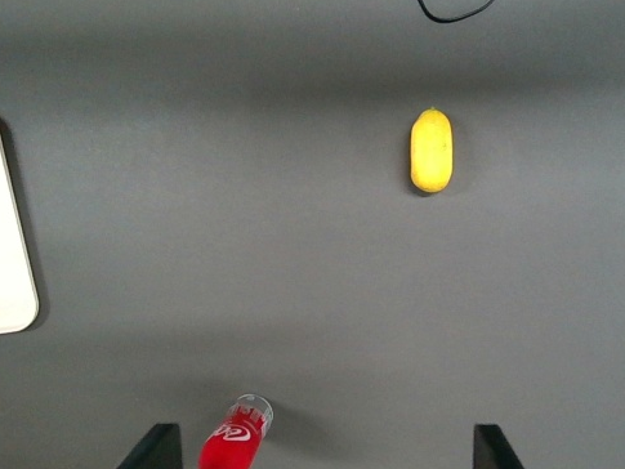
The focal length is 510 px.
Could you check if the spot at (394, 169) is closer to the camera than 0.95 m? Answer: Yep
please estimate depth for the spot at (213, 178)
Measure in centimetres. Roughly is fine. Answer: 58 cm
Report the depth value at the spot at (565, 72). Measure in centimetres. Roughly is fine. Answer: 53 cm
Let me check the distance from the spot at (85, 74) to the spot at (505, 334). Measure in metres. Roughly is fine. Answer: 0.55 m
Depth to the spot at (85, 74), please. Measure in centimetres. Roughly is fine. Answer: 59 cm
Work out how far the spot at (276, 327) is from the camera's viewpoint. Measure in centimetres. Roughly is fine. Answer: 59 cm
